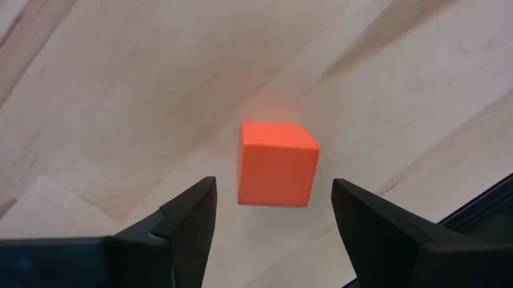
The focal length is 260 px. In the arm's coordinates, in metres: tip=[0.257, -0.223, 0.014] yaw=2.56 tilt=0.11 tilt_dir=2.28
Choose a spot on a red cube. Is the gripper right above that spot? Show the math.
Red cube: pixel (276, 163)
Going straight down, the gripper lands at: (282, 191)
Error right in the image ≈ -0.003 m
Error up in the image ≈ 0.015 m
Image right, in the arm's axes = (cos(yaw), sin(yaw)) = (cos(2.56), sin(2.56)) = (-0.836, 0.549)
Image up, in the arm's axes = (-sin(yaw), cos(yaw)) = (-0.549, -0.836)
Move = error right · image right + error up · image up = -0.003 · (-0.836, 0.549) + 0.015 · (-0.549, -0.836) = (-0.006, -0.014) m
Target = tip + move = (0.257, -0.223) + (-0.006, -0.014) = (0.251, -0.237) m
Length of the move = √((-0.006)² + (-0.014)²) = 0.015 m
Lined up (within 0.02 m)? 0.015 < 0.02, so yes
